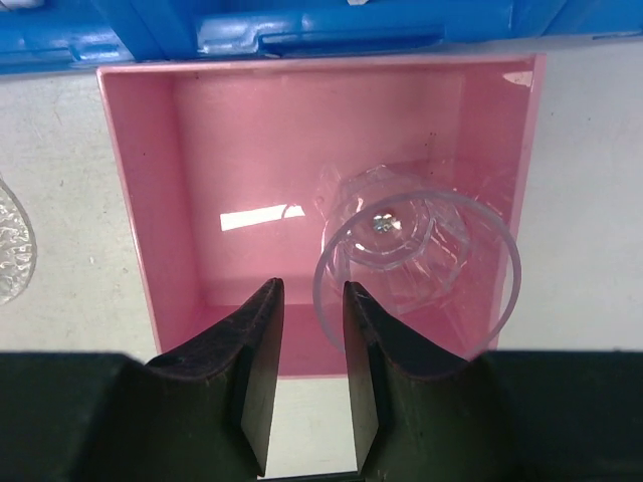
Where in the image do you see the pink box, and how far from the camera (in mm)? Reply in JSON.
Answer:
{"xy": [201, 141], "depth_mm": 223}

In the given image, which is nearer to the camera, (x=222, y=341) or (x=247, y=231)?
(x=222, y=341)

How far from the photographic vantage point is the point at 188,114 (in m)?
0.218

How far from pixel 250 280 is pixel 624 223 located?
24.0 cm

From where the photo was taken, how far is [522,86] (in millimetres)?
150

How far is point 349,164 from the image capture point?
0.230 metres

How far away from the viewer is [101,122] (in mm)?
222

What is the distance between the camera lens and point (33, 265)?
25.5 centimetres

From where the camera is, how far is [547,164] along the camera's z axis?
0.231 metres

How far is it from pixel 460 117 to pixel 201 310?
19.5 centimetres

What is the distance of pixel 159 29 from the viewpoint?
0.466 feet

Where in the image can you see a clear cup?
(402, 241)

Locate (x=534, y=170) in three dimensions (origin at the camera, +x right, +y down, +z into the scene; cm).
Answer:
(12.8, -4.1, 23.3)

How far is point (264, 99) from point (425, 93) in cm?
8.8

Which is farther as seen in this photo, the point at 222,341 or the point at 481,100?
the point at 481,100

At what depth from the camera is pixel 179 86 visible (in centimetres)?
21.1

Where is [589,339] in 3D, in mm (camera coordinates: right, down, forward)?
(193, 72, 280)

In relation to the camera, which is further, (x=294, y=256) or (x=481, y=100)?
(x=294, y=256)

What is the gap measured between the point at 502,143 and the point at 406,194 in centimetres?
5.1
